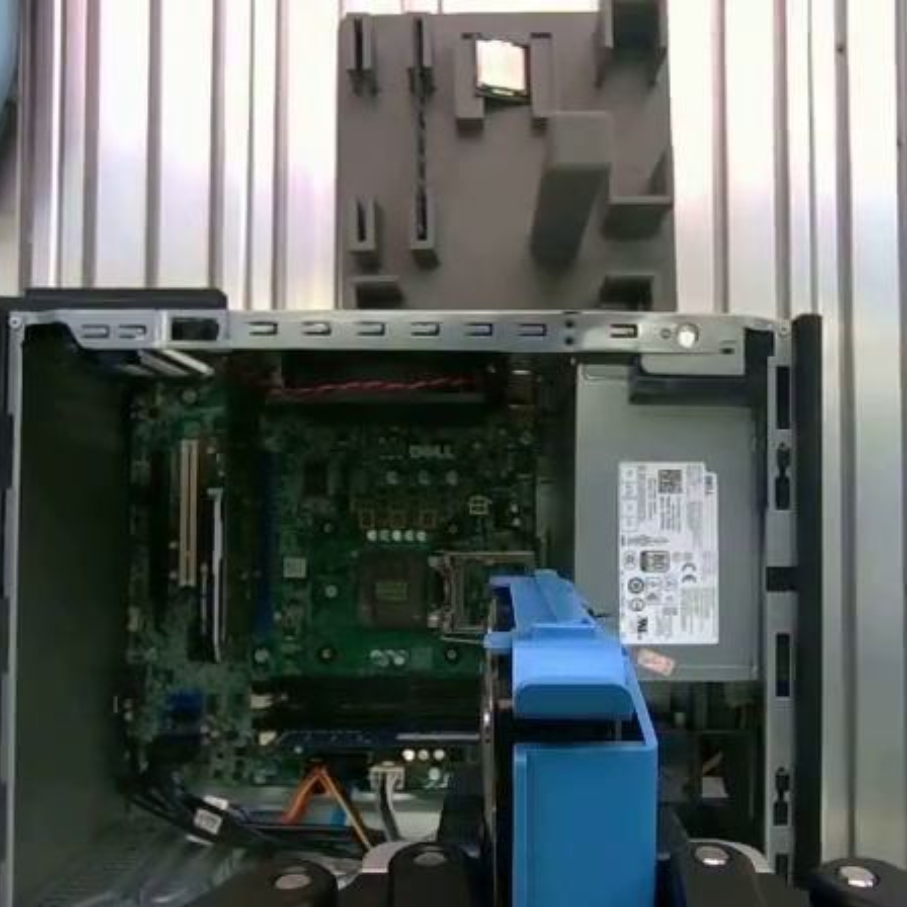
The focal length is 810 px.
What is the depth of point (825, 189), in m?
0.513
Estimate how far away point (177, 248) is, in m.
0.504
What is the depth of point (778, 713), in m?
0.334
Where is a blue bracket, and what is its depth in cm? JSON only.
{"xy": [582, 794], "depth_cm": 11.3}
